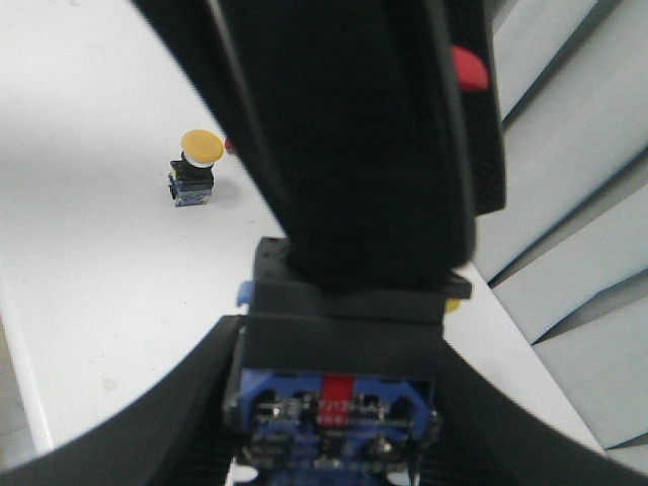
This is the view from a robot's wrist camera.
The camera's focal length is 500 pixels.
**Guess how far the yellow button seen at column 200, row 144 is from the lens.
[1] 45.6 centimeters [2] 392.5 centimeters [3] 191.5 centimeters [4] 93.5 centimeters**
[1] 45.6 centimeters

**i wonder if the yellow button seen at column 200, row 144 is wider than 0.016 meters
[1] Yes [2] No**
[1] Yes

